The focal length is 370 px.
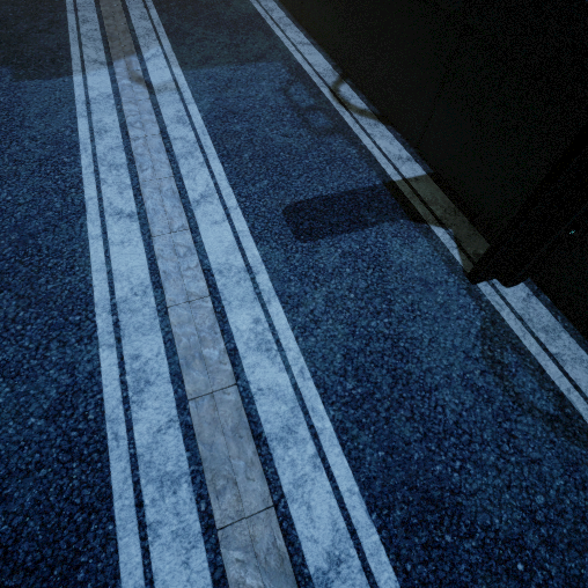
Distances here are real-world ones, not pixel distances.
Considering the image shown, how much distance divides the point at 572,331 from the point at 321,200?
4.02 metres

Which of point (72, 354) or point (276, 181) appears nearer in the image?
point (72, 354)

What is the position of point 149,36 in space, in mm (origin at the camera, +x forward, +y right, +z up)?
(8826, -3595, 6446)

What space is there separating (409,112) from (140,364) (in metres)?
6.37

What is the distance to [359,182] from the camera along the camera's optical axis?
6.41m

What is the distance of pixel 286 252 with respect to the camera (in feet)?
17.7

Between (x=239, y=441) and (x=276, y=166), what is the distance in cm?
458

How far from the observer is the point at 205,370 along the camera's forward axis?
433cm

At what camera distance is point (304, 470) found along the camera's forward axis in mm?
3883

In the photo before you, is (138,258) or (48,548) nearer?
(48,548)

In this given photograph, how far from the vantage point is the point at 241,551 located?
11.4 ft

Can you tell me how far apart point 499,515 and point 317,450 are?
1867 mm

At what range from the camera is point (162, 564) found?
3.39m

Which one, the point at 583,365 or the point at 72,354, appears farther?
the point at 583,365

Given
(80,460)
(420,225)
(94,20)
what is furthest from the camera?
(94,20)

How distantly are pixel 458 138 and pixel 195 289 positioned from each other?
4863 mm

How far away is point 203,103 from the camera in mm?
7376

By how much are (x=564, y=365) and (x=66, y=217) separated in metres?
7.14

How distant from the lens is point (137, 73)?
777 centimetres

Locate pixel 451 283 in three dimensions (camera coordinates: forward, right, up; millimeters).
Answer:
(5350, 2278, 175)

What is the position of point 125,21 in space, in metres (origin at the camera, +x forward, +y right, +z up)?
(9.13, -4.36, 7.08)

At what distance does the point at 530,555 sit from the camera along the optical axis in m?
3.66

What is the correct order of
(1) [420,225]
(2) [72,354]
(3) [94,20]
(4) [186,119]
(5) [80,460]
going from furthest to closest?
(3) [94,20] > (4) [186,119] > (1) [420,225] > (2) [72,354] > (5) [80,460]
